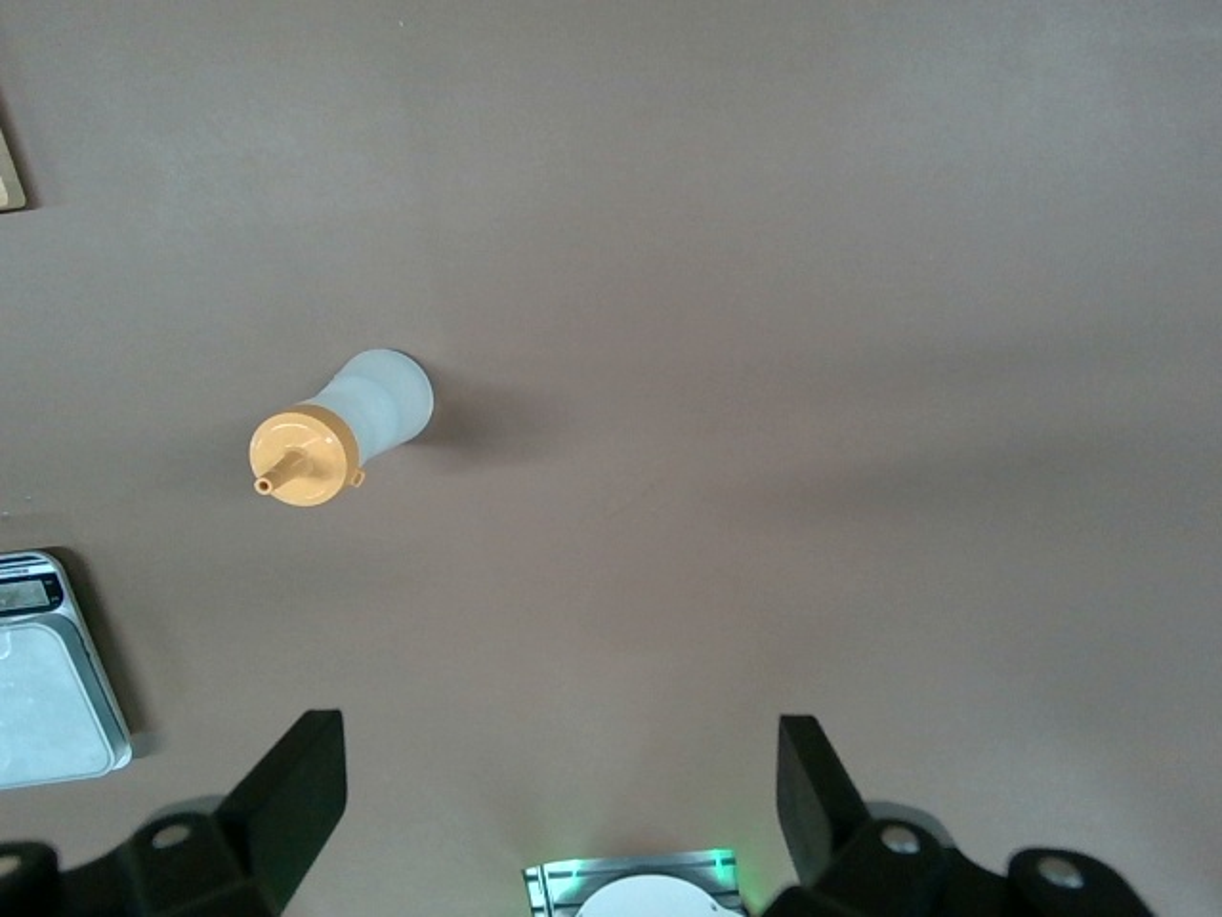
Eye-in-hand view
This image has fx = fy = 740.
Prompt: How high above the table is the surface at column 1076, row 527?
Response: 0.0 centimeters

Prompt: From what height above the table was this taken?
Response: 53.5 centimeters

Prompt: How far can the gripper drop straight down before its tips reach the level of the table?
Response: 39.7 centimeters

